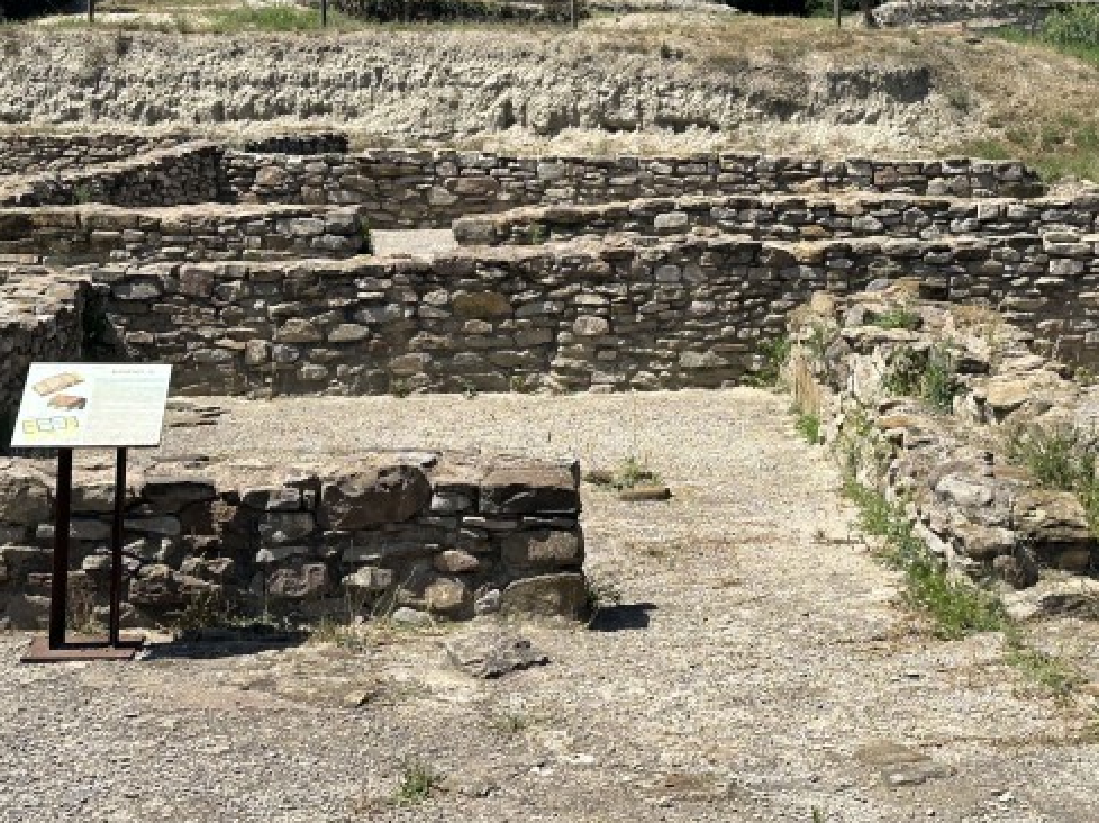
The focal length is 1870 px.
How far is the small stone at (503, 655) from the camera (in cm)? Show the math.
Opposite edges: (449, 663), (539, 647)
Real size ≈ 31.5 cm
Apparent size = √((539 - 449)² + (663 - 647)²) = 91 px
Distance from the camera = focal length · real size / apparent size = 1870 · 31.5 / 91 = 647.3 cm
